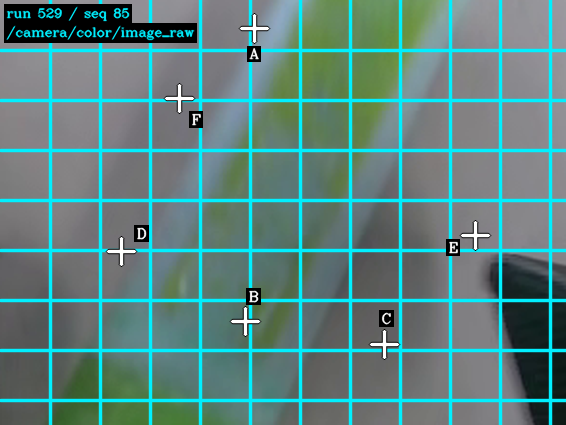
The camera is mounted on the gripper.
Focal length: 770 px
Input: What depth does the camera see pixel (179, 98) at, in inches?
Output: 4.4
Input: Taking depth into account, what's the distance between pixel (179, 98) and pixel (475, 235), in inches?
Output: 1.9
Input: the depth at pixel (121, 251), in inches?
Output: 4.2
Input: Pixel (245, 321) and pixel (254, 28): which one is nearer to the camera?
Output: pixel (245, 321)
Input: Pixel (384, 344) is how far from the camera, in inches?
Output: 4.3
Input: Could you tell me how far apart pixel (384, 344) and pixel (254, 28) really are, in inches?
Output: 2.0
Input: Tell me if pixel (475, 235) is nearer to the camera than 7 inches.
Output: Yes
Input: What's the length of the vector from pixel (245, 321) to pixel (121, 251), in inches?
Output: 0.9
